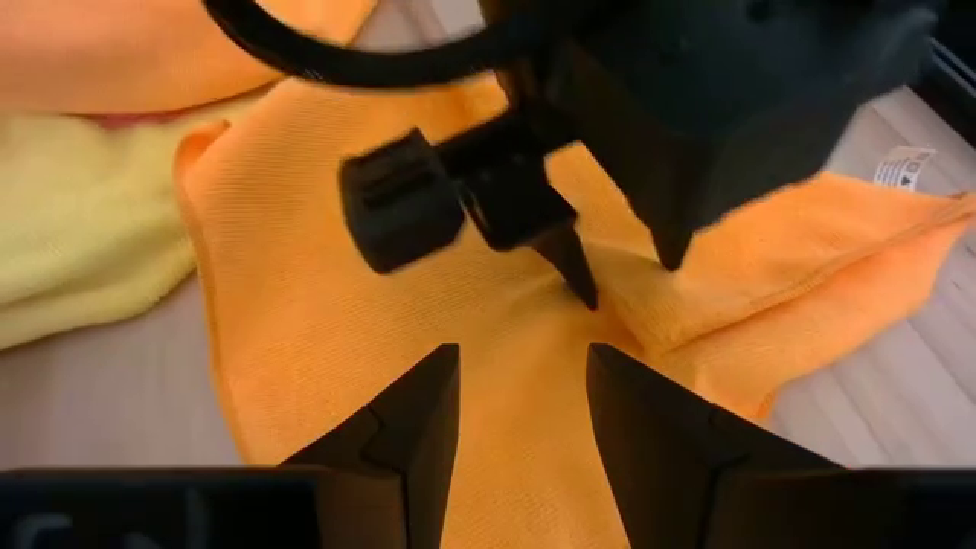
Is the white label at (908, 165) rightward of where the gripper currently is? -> Yes
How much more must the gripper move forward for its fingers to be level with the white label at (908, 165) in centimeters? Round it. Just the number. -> 21
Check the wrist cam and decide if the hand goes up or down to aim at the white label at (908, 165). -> up
